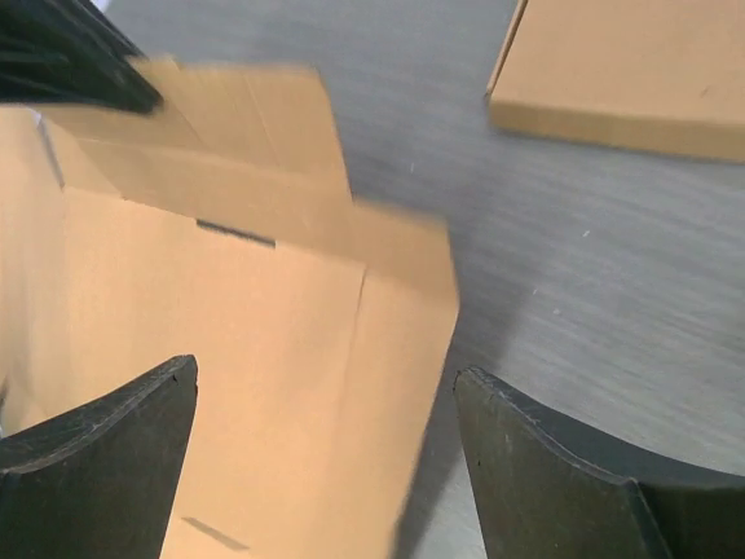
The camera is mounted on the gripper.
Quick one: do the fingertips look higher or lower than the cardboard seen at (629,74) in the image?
lower
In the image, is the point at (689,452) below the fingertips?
yes
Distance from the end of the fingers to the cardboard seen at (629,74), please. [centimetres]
35.5 cm
